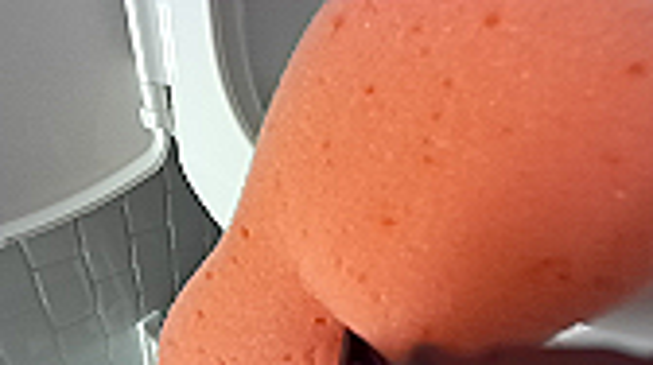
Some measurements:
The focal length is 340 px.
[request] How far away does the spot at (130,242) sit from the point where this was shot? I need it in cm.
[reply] approx. 69.3 cm
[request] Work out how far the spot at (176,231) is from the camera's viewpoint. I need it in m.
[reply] approx. 0.761 m
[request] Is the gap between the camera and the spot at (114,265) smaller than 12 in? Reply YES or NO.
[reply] NO
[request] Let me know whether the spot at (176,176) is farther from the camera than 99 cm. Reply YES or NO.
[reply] NO
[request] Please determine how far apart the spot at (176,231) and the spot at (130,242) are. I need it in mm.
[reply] approx. 97 mm
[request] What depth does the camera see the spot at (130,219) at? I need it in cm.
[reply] approx. 67.1 cm
